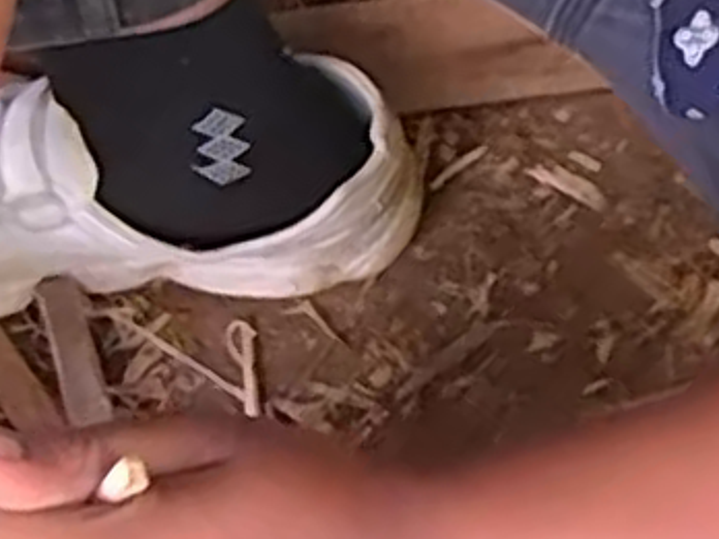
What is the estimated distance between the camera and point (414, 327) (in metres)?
0.57

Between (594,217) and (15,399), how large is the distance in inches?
10.62

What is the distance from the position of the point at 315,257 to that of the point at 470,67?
0.14 meters

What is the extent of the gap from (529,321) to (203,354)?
0.465ft

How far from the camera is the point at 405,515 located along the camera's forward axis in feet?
0.99

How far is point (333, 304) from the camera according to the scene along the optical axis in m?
0.57

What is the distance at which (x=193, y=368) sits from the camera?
0.55 metres

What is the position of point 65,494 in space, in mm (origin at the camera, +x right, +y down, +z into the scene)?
(-68, 52, 286)

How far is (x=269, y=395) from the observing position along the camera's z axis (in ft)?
1.79

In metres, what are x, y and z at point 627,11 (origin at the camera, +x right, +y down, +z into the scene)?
(0.073, -0.073, 0.369)

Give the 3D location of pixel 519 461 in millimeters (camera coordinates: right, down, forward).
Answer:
(34, 43, 298)

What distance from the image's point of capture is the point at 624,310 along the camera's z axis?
57.5cm

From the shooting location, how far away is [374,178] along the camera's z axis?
50.6 cm

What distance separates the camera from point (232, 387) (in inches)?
21.41

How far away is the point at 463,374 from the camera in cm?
55.9
